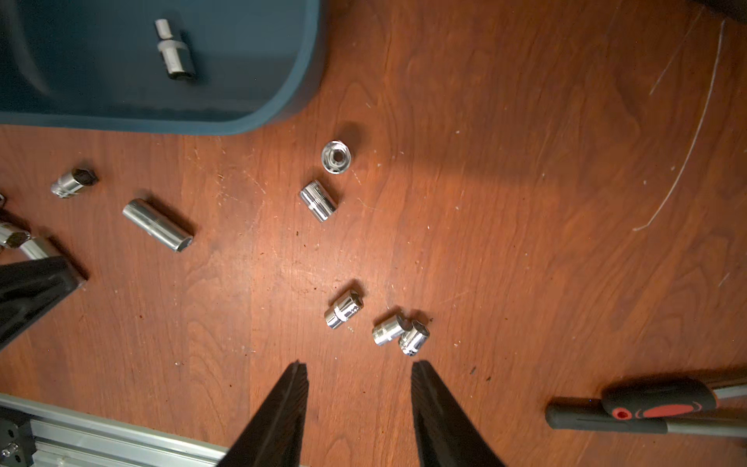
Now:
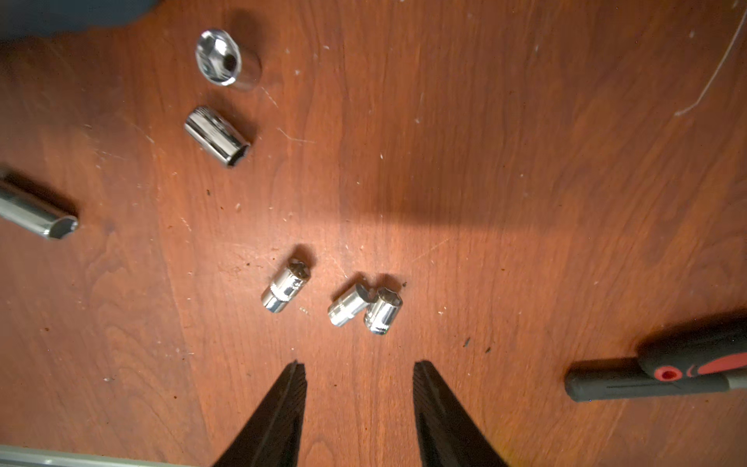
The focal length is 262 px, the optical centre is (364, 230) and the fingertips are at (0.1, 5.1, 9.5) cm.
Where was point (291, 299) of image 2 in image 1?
[347, 320]
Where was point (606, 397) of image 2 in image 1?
[576, 428]
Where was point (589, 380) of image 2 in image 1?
[563, 412]
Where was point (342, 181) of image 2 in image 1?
[397, 240]
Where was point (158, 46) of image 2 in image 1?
[285, 135]
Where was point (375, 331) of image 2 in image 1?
[407, 353]
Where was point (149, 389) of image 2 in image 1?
[210, 376]
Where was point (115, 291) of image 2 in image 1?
[205, 295]
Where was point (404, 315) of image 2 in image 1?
[428, 343]
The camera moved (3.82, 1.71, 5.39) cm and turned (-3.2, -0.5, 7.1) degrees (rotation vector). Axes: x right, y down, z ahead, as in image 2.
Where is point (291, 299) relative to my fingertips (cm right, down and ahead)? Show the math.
Match in image 1: (347, 320)
Lens distortion: small
With the camera's turn undone = (347, 320) rotated by (3.2, 0.5, -7.1) degrees = (360, 305)
Parallax in x = 360 - 291 = 69 px
Pixels from centre = 360 - 364 = -4 px
Depth = (focal length * move right - pixels from centre * move ahead) / parallax = (262 * 3.82 - (-4) * 5.39) / 69 = (1000.84 - (-21.56)) / 69 = 1022.4 / 69 = 14.8 cm
Right of the camera: about -4.1 cm
Down from the camera: about 3.6 cm
Offset = (right, down, depth) - fingertips = (-4.1, 3.6, 14.8) - (0.1, 5.1, 9.5) = (-4.2, -1.5, 5.3) cm
Would closing now pinch that exact spot? no
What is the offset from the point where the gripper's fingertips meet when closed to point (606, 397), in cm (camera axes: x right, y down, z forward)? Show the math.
Match in image 1: (576, 428)
Lens distortion: small, but non-square pixels can throw off triangulation
Estimated depth: about 16.3 cm
Right of the camera: about 15.1 cm
Down from the camera: about 9.7 cm
Offset = (right, down, depth) - fingertips = (15.1, 9.7, 16.3) - (0.1, 5.1, 9.5) = (15.0, 4.6, 6.8) cm
Would closing now pinch that exact spot? no
